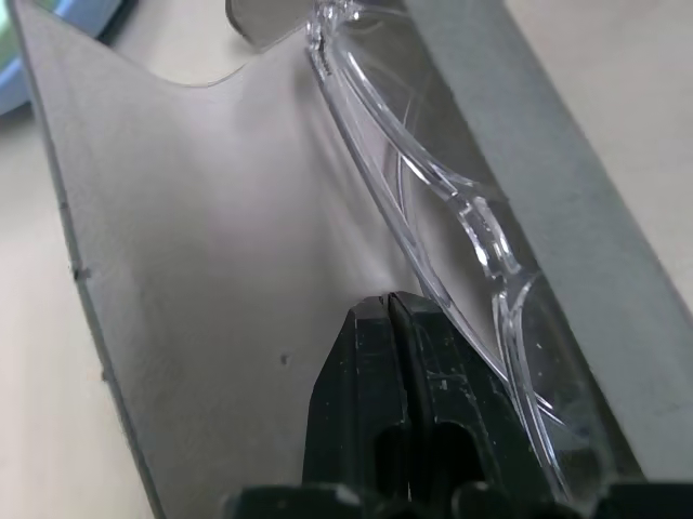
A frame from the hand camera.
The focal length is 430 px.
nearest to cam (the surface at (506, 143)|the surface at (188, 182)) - The surface at (506, 143)
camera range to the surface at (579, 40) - 3.6 in
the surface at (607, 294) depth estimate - 2.7 in
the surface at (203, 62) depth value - 5.5 in
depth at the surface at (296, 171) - 4.5 in
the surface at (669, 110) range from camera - 3.5 in
